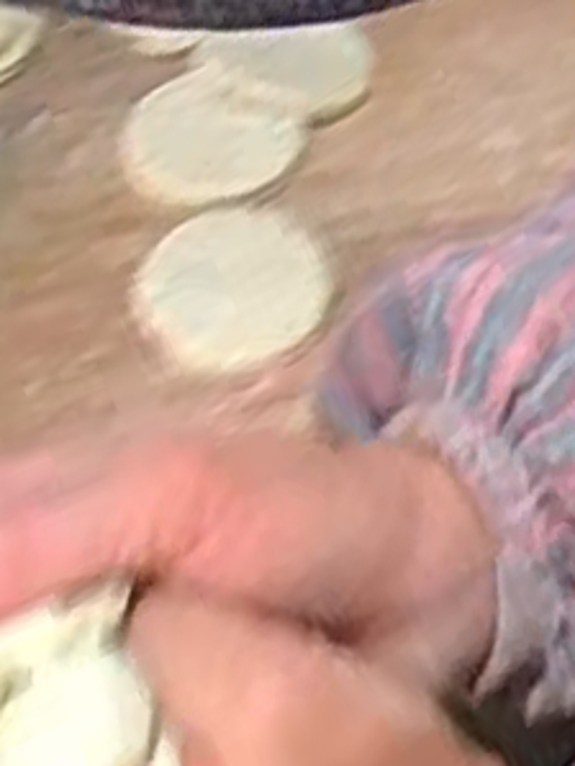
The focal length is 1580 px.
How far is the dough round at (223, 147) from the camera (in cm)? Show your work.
Edges: (118, 139), (306, 138)
Real size ≈ 8.0 cm
Apparent size = sqrt((306 - 118)^2 + (139 - 138)^2) = 188 px
Depth = focal length * real size / apparent size = 1580 * 8.0 / 188 = 67.2 cm
